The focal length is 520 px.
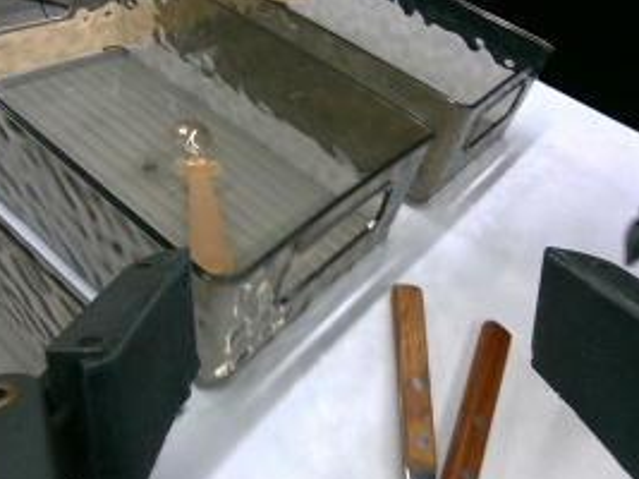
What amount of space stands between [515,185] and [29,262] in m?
0.323

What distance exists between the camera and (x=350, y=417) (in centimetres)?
22.7

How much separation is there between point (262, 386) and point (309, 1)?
0.387 metres

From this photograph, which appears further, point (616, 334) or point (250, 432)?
point (250, 432)

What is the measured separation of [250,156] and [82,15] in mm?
162

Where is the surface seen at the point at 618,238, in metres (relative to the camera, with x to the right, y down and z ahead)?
(0.211, -0.001, 0.362)

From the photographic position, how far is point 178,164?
309mm

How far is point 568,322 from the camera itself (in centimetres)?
9.0

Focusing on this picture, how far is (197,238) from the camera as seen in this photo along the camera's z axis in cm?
25.9

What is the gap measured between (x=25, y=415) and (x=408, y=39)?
44.3 centimetres

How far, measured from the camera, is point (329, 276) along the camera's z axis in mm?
257

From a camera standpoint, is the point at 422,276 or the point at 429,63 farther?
the point at 429,63

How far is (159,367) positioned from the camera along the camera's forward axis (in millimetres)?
82

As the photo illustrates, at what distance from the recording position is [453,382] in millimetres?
251

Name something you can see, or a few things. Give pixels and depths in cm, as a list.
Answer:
- wooden-handled spoon (202, 202): 27.9 cm

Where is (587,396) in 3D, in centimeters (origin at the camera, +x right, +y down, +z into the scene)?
(4.6, 2.7, 8.7)

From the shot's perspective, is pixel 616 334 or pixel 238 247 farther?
pixel 238 247

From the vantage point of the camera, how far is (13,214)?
26.2 cm
